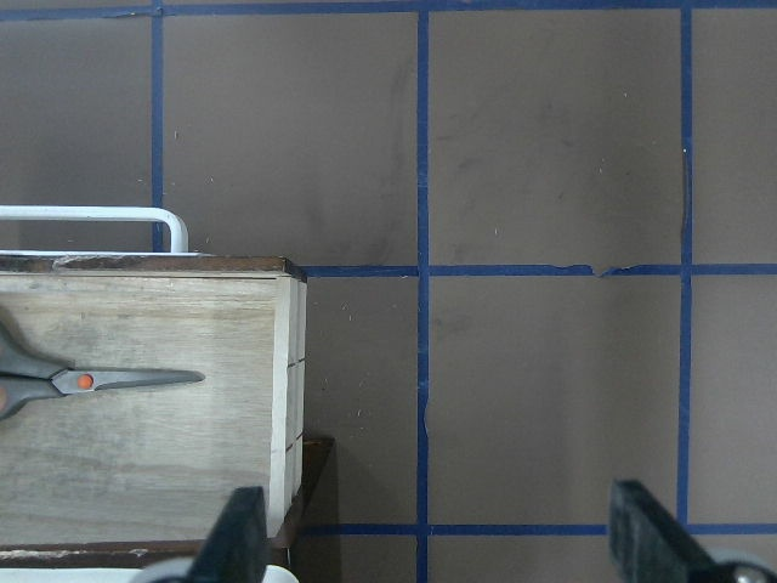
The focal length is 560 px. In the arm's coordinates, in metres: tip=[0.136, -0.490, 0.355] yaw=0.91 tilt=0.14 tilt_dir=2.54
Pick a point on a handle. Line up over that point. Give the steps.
Handle: pixel (9, 211)
Where the gripper would land: (412, 372)
Error right in the image ≈ -0.264 m
Error up in the image ≈ 0.126 m
Image right, in the arm's axes = (cos(yaw), sin(yaw)) = (cos(0.91), sin(0.91)) = (0.614, 0.790)
Image up, in the arm's axes = (-sin(yaw), cos(yaw)) = (-0.790, 0.614)
Move = error right * image right + error up * image up = -0.264 * (0.614, 0.790) + 0.126 * (-0.790, 0.614) = (-0.262, -0.131) m
Goal = tip + move = (0.136, -0.490) + (-0.262, -0.131) = (-0.126, -0.621) m
Length of the move = sqrt((-0.262)^2 + (-0.131)^2) = 0.293 m
Lined up to begin with (within 0.02 m)? 0.293 >= 0.02, so no
